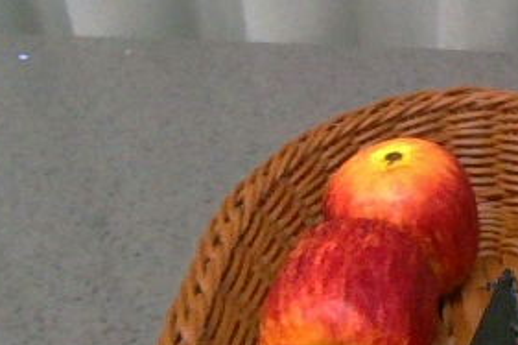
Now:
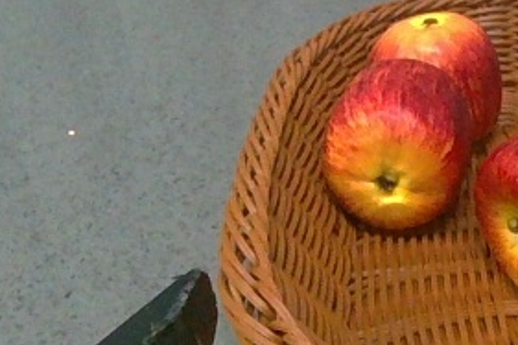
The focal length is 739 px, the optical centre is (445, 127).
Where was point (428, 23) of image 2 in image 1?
[391, 159]
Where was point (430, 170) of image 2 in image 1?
out of view
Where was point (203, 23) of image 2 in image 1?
[165, 96]
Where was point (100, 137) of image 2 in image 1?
[29, 264]
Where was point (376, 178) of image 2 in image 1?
out of view
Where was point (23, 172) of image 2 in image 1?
out of view
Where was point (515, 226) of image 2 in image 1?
out of view
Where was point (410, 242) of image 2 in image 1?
out of view
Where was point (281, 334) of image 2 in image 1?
out of view
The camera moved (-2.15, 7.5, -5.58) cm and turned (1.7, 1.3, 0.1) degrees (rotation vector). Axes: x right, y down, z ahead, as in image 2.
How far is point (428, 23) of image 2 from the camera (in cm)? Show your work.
Same point in image 1: (391, 159)
Lens distortion: small
Corrected for the turn = (391, 159) rotated by (-1.7, -1.3, -0.1) degrees = (374, 181)
Shift in y = 181 - 23 = 158 px
Pixels from centre = 181 - 127 = 54 px
Depth = (focal length · move down - pixels from centre · move ahead) / shift = (739 · 7.5 - 54 · (-5.58)) / 158 = (5542.5 - (-301.32)) / 158 = 5843.82 / 158 = 37.0 cm
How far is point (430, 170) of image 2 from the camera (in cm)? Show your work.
Same point in image 1: out of view, so can't triangulate
Estimated depth ≈ 30.7 cm
